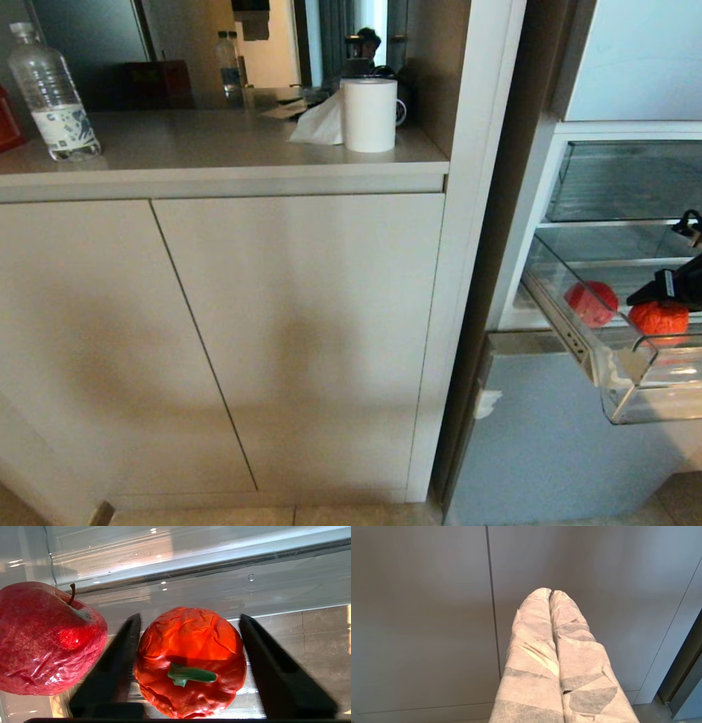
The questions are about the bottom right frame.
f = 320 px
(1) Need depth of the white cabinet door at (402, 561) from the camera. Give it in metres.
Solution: 0.620 m or so.
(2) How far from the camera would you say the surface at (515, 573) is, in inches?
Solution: The surface at (515, 573) sits about 26.7 in away.
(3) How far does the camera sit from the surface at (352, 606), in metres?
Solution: It's about 0.685 m away.
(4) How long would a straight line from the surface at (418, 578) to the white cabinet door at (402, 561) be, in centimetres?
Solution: Best guess: 4.7 cm.
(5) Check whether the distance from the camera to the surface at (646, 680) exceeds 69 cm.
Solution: yes
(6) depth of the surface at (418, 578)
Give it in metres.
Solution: It's 0.653 m away.
